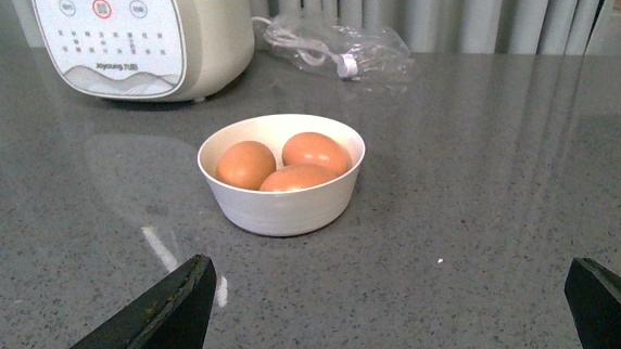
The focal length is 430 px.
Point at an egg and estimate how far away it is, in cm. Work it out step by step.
Location: (307, 147)
Edges: (283, 145), (350, 159)
Apparent span = sqrt((350 - 283)**2 + (159 - 145)**2) = 68 px
Physical span ~ 5.4 cm
Depth = focal length * physical span / apparent span = 430 * 5.4 / 68 = 34.1 cm
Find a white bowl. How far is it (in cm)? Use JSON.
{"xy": [302, 210], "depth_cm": 27.8}
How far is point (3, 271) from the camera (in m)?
0.27
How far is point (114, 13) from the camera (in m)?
0.42
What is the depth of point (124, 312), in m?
0.08
